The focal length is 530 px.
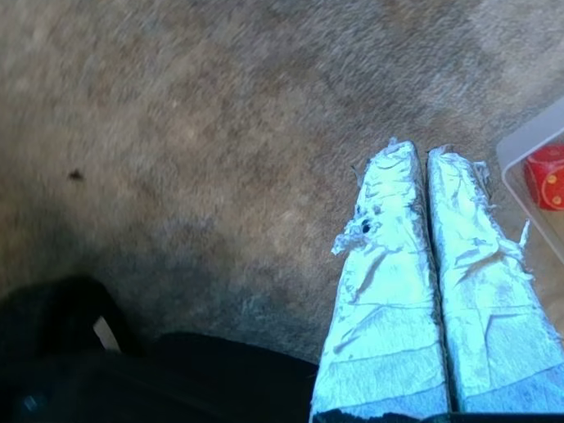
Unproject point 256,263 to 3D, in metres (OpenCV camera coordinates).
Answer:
(-0.023, 0.053, 0.552)

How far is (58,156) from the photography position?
535 millimetres

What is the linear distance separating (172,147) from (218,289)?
155 mm

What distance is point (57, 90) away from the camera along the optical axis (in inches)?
20.08

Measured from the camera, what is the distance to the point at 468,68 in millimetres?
446

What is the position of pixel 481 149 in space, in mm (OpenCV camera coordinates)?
(188, -59, 472)

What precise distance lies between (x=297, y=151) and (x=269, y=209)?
6.5cm

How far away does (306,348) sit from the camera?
0.58 meters

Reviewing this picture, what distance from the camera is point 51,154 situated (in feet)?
1.76

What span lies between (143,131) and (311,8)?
19.2cm

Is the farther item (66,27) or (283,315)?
(283,315)

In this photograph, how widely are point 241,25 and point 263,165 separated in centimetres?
12.7

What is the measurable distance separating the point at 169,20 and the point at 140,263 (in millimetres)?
242

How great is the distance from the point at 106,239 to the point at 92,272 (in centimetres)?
4.4

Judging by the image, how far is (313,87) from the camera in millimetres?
474

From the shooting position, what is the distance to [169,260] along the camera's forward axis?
1.849ft

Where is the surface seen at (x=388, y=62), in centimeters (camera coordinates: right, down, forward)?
(9.5, -13.3, 45.6)

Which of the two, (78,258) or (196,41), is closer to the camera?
(196,41)

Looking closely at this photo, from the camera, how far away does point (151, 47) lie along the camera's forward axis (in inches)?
18.98

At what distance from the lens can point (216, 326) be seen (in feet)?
1.93
